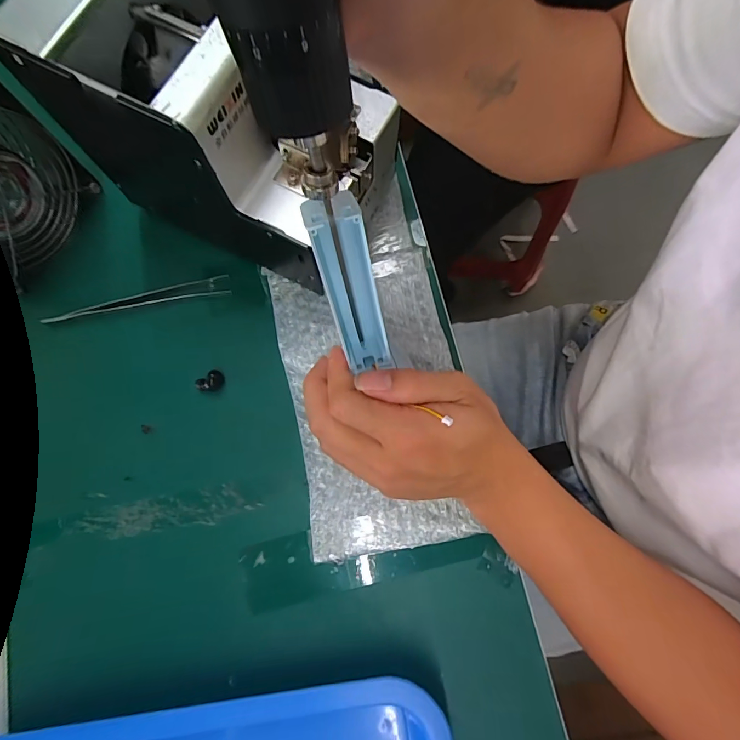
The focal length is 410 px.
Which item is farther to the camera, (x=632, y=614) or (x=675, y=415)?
(x=675, y=415)

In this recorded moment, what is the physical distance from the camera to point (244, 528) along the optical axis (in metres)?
0.29

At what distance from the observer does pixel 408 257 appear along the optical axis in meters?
0.34

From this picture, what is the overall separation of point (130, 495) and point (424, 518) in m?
0.21

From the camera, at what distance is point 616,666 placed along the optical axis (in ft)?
0.79

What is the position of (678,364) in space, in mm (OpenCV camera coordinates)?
(209, -4, 279)

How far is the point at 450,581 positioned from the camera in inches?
11.09

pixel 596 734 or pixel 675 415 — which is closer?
pixel 675 415

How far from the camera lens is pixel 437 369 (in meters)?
0.30

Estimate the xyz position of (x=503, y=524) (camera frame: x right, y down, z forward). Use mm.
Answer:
(85, 98, 262)

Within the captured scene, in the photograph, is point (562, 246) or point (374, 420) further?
point (562, 246)

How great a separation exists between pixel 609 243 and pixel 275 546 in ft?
3.51

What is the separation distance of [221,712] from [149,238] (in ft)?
1.10

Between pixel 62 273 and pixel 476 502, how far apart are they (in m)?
0.36

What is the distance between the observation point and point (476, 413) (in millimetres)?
229

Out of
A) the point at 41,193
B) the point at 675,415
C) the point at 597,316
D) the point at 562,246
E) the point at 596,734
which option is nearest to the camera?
the point at 675,415

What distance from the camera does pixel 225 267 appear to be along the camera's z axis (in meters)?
0.33

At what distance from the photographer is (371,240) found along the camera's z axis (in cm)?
33.4

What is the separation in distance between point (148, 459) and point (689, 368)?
0.38 metres

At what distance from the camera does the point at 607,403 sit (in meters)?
0.33

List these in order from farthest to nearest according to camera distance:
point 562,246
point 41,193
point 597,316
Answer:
point 562,246 > point 597,316 > point 41,193

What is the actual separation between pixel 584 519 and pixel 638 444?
0.08 metres

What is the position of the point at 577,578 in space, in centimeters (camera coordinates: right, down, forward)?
(12.6, 12.6, 25.0)
